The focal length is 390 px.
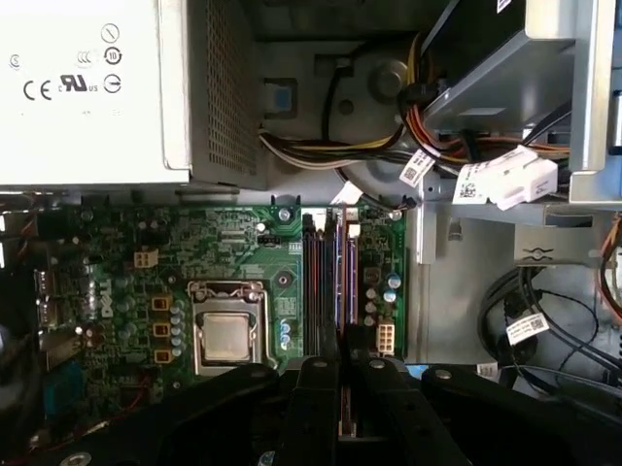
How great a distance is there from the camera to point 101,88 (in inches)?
4.20

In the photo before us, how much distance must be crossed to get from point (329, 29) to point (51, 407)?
0.294 m

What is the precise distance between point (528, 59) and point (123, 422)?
148 mm

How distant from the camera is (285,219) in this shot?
0.825ft

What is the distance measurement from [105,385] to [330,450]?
25.2 centimetres

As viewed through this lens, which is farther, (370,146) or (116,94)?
(370,146)

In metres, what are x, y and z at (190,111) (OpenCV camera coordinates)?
(-0.034, -0.036, 0.108)

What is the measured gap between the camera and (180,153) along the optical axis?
0.108m

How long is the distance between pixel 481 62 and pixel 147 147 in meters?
0.114

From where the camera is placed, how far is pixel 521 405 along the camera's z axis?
92 mm

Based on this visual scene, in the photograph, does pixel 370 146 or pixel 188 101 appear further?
pixel 370 146

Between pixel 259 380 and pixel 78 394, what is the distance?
227mm

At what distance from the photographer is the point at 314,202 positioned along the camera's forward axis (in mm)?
260

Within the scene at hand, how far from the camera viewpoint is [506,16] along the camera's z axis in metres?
0.113

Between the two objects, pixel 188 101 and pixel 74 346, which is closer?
pixel 188 101

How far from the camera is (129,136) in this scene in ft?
0.354

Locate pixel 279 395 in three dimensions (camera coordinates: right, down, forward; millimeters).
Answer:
(-9, 45, 110)

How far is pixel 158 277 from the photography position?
258 millimetres

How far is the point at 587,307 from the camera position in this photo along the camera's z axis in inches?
10.25

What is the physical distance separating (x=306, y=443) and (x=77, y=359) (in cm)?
25.2

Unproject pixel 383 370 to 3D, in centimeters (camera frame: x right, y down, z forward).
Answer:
(2.2, 4.0, 11.6)
